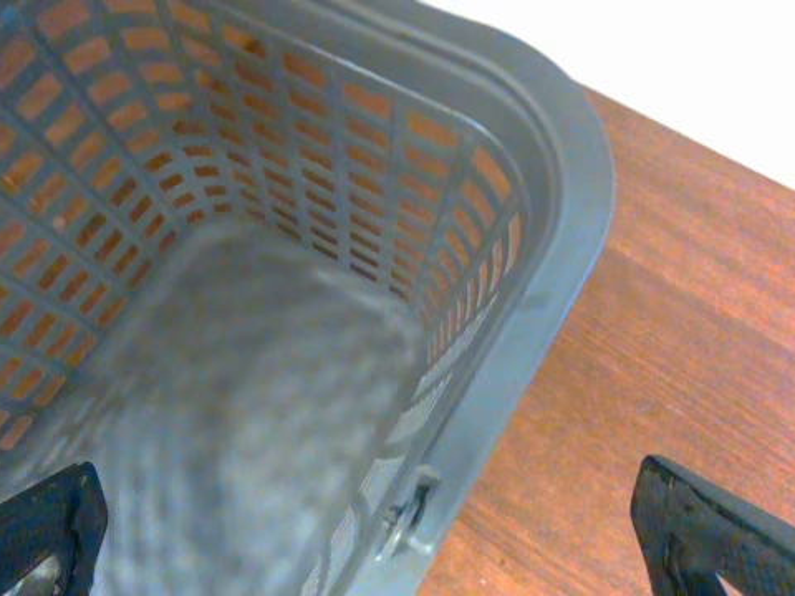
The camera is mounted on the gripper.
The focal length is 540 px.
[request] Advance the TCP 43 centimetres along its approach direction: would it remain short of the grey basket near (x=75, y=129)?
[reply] No
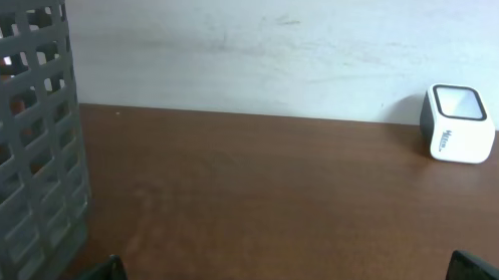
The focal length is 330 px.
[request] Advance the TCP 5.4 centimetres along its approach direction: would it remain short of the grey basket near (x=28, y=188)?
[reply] Yes
